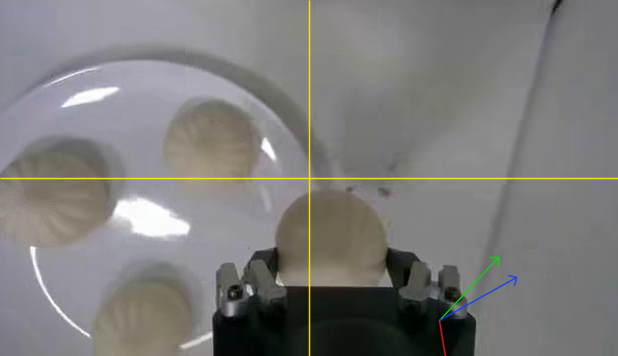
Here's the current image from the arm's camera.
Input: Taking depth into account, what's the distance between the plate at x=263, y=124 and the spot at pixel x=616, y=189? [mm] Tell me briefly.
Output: Around 338 mm, point to point.
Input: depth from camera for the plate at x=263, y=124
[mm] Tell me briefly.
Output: It's roughly 369 mm from the lens.
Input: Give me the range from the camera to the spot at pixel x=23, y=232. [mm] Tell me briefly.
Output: It's about 327 mm away.
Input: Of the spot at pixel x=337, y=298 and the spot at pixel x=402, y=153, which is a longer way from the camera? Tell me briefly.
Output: I think the spot at pixel x=402, y=153.
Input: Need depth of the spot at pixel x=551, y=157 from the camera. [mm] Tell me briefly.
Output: Somewhere near 346 mm.
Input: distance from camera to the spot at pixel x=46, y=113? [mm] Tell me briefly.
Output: It's roughly 314 mm from the lens.
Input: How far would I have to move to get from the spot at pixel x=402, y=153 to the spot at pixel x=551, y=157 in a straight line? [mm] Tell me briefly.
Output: About 159 mm, straight-line.
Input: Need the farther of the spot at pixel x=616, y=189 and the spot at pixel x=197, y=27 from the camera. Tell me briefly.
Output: That would be the spot at pixel x=197, y=27.
